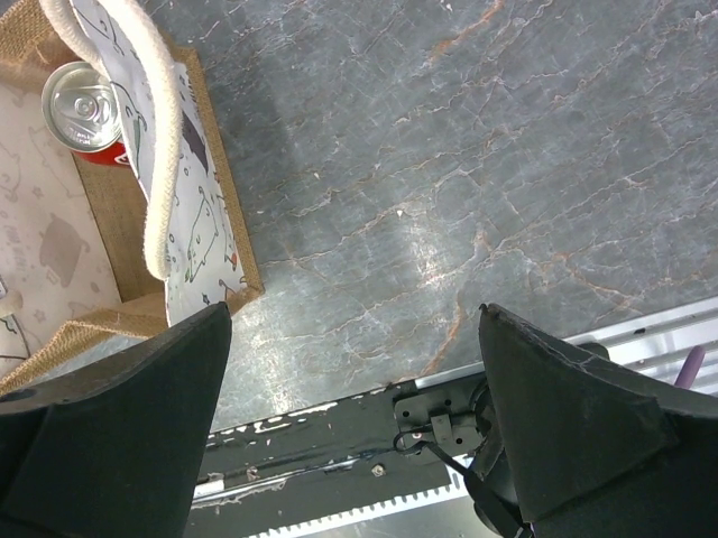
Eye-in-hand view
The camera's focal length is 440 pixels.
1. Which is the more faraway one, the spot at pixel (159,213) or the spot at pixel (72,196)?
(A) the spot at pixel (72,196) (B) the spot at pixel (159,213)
A
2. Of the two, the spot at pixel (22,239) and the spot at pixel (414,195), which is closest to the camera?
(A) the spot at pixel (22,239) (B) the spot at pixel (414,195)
A
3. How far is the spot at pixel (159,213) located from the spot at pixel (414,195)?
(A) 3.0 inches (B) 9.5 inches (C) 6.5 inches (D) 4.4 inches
B
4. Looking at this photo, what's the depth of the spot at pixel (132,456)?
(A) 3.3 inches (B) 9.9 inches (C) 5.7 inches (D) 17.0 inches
A
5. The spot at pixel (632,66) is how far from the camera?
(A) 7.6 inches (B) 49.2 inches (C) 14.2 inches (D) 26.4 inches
C
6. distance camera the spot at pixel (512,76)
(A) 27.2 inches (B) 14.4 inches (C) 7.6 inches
B
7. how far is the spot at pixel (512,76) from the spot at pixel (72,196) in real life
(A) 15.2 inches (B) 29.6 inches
A
